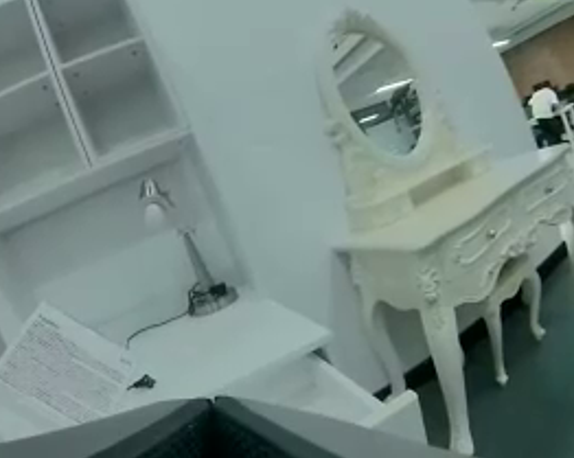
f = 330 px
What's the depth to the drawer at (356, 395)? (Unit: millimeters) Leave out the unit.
442
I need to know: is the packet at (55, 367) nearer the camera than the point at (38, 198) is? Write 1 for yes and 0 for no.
1
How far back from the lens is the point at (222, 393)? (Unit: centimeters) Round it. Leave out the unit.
49
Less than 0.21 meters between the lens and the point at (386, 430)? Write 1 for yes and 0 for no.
0
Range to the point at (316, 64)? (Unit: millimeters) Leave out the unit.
1216
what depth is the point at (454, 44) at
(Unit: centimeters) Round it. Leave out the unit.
151
